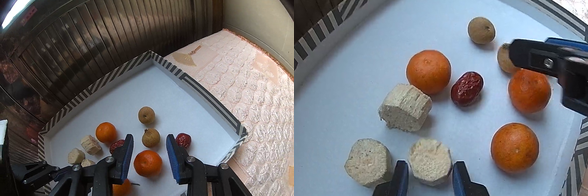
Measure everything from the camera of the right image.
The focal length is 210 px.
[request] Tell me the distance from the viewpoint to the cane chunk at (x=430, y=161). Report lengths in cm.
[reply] 11.5 centimeters
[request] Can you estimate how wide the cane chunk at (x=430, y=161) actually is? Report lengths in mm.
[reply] 24 millimeters
